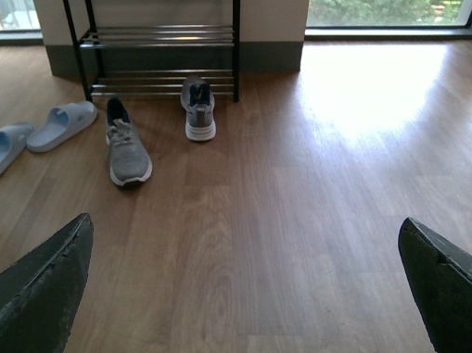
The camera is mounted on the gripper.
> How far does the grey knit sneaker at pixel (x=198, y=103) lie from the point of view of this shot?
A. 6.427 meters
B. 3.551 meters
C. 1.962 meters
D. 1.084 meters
D
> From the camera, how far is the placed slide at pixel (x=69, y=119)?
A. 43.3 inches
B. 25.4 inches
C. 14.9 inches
A
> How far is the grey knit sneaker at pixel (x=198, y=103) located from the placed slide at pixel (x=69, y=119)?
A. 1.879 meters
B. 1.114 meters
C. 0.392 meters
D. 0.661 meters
C
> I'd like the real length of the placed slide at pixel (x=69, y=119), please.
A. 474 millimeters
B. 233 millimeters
B
